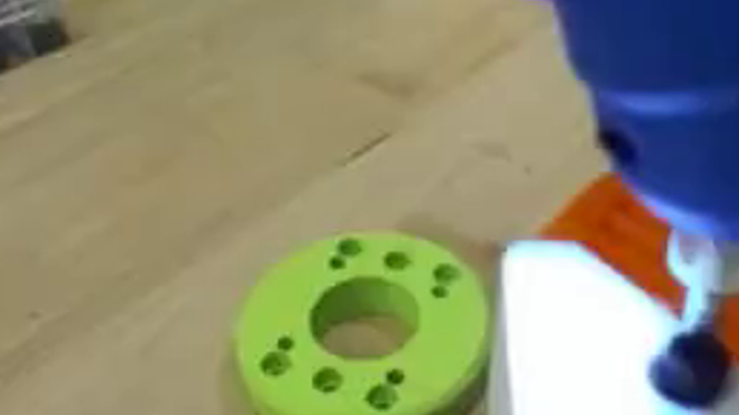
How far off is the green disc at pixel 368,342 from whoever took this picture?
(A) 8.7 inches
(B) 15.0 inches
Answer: (B)
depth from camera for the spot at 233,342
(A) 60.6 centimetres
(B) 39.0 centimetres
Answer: (B)
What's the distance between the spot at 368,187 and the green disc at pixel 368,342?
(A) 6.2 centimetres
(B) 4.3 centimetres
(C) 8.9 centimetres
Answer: (C)
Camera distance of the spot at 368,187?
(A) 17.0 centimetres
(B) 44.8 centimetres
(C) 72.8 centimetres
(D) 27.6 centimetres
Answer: (B)
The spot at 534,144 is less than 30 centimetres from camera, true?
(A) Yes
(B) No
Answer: (B)
